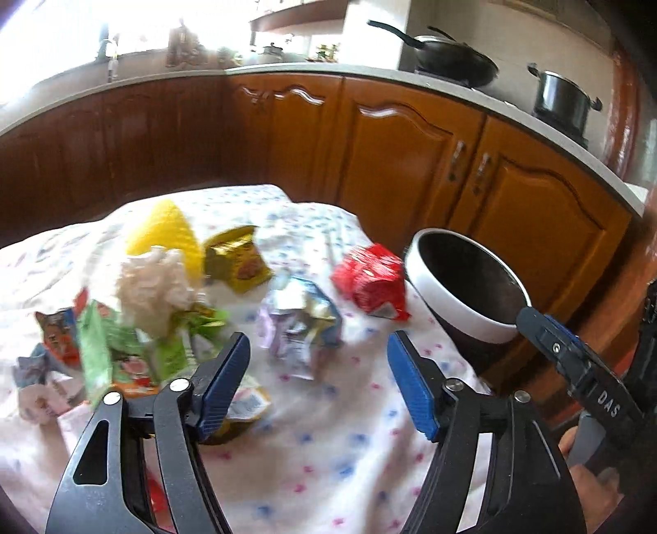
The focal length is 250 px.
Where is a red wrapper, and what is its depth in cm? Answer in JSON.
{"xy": [371, 279], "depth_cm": 21.5}
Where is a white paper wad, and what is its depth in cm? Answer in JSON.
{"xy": [154, 287], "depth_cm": 16.0}
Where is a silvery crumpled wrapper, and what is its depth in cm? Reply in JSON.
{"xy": [299, 324], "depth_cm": 17.4}
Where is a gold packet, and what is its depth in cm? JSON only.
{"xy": [236, 258], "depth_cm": 22.5}
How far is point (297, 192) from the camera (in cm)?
102.3
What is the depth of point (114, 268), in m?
0.234
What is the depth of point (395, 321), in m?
0.237
